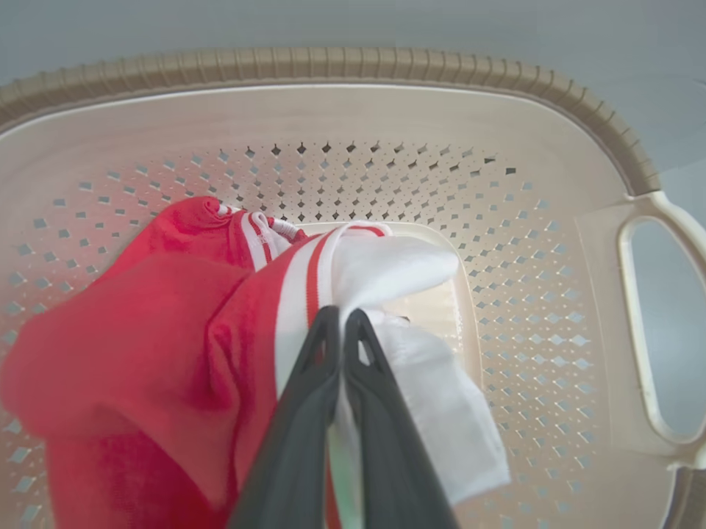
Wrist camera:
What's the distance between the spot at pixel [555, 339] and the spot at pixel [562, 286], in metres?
Approximately 0.024 m.
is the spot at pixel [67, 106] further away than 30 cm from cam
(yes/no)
No.
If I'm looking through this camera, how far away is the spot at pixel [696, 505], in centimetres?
Approximately 10.4 cm.
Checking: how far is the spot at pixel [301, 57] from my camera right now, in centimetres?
Approximately 13.1 cm.
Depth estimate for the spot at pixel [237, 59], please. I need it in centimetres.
Approximately 12.8 cm.
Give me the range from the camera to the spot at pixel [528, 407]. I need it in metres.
Approximately 0.168 m.
